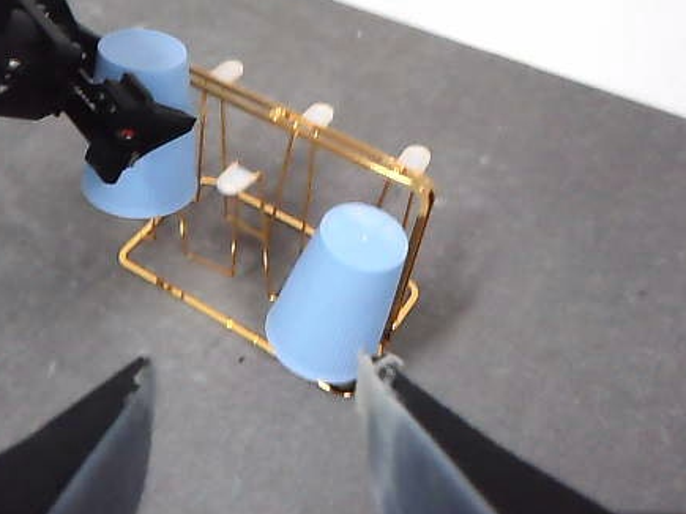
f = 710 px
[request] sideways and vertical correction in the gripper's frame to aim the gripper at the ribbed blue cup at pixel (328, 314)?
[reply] Go 0.038 m to the right and 0.133 m down.
